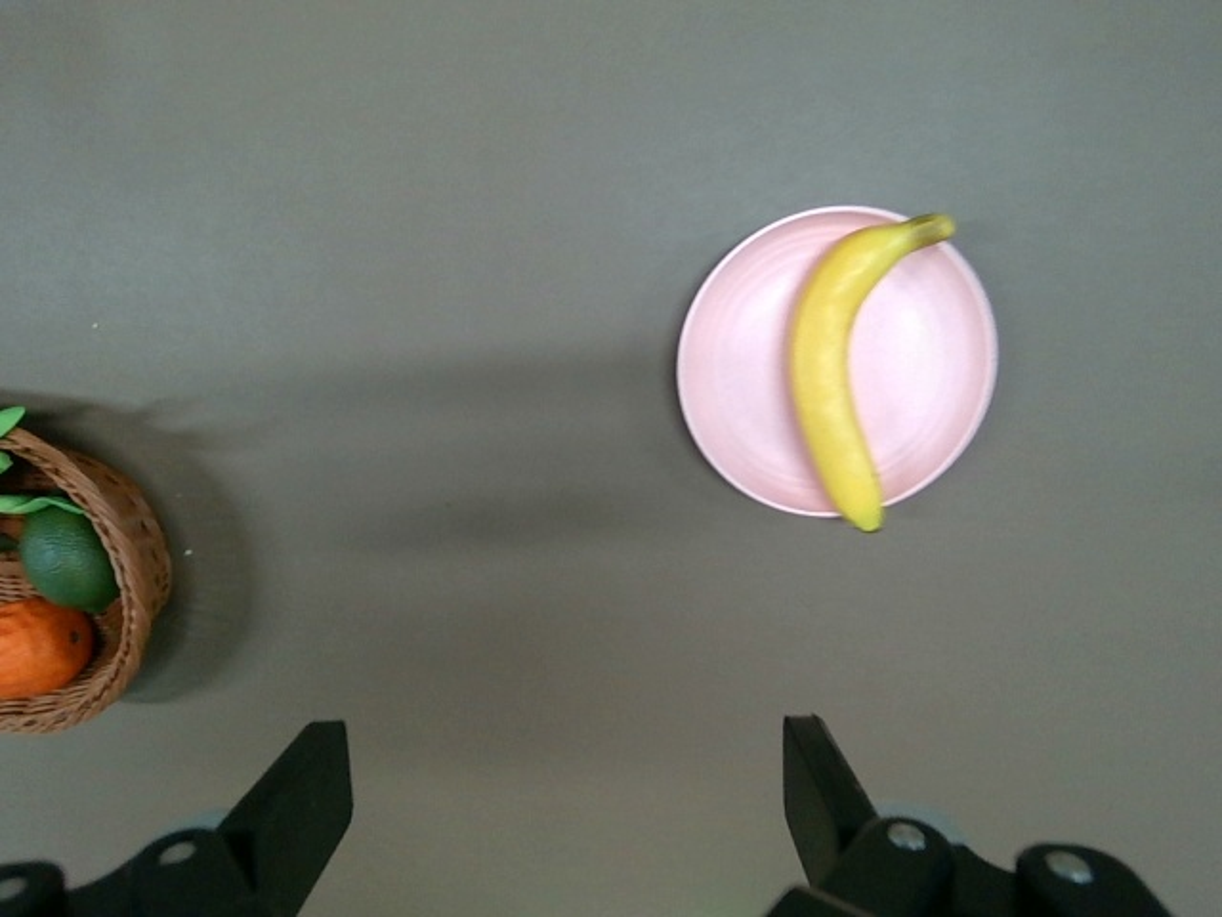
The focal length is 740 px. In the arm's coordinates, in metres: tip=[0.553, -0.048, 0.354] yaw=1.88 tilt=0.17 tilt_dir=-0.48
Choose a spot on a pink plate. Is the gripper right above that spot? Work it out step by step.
Pink plate: pixel (923, 352)
Going straight down, the gripper lands at: (658, 426)
Gap right in the picture ≈ 0.171 m
Gap up in the picture ≈ 0.051 m
Picture right, in the arm's axes = (cos(yaw), sin(yaw)) = (cos(1.88), sin(1.88)) = (-0.304, 0.953)
Picture up, in the arm's axes = (-sin(yaw), cos(yaw)) = (-0.953, -0.304)
Move = gap right · picture right + gap up · picture up = 0.171 · (-0.304, 0.953) + 0.051 · (-0.953, -0.304) = (-0.101, 0.147) m
Target = tip + move = (0.553, -0.048) + (-0.101, 0.147) = (0.452, 0.099) m
Length of the move = √((-0.101)² + 0.147²) = 0.178 m
Lined up (within 0.02 m)? 0.178 ≥ 0.02, so no
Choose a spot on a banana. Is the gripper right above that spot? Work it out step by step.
Banana: pixel (867, 253)
Going straight down, the gripper lands at: (658, 426)
Gap right in the picture ≈ 0.126 m
Gap up in the picture ≈ 0.112 m
Picture right, in the arm's axes = (cos(yaw), sin(yaw)) = (cos(1.88), sin(1.88)) = (-0.304, 0.953)
Picture up, in the arm's axes = (-sin(yaw), cos(yaw)) = (-0.953, -0.304)
Move = gap right · picture right + gap up · picture up = 0.126 · (-0.304, 0.953) + 0.112 · (-0.953, -0.304) = (-0.145, 0.086) m
Target = tip + move = (0.553, -0.048) + (-0.145, 0.086) = (0.408, 0.038) m
Length of the move = √((-0.145)² + 0.086²) = 0.169 m
Lined up (within 0.02 m)? 0.169 ≥ 0.02, so no
